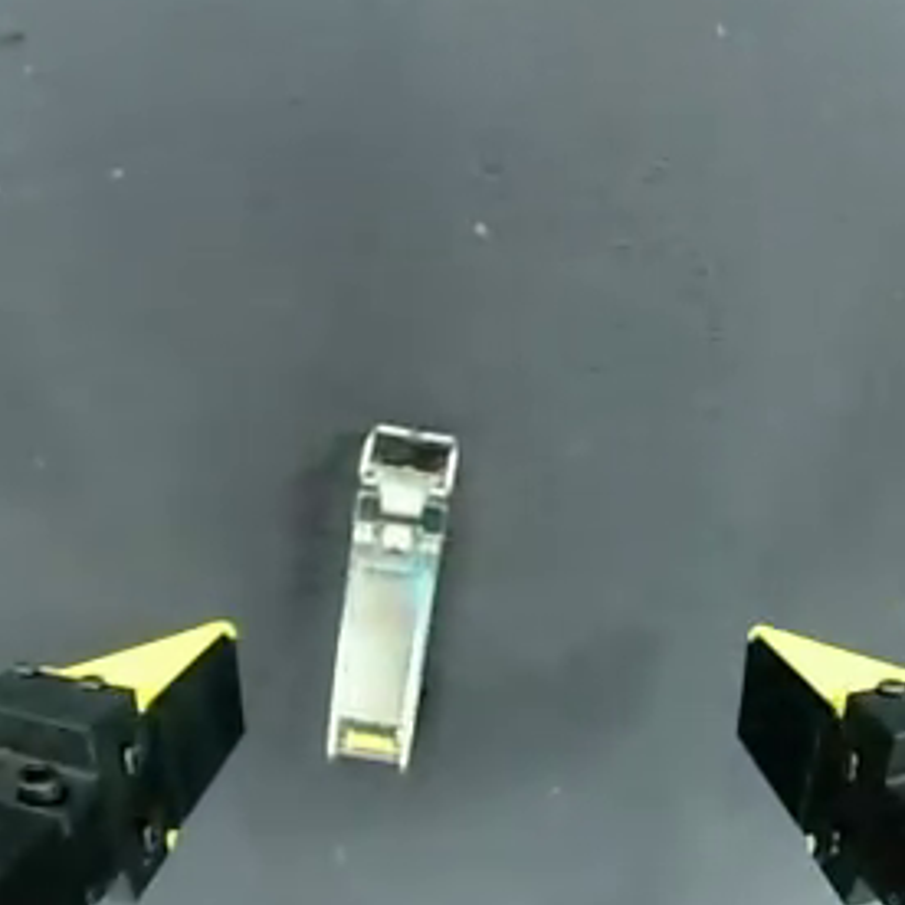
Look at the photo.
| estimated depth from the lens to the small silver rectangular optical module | 10.5cm |
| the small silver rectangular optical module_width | 1.4cm |
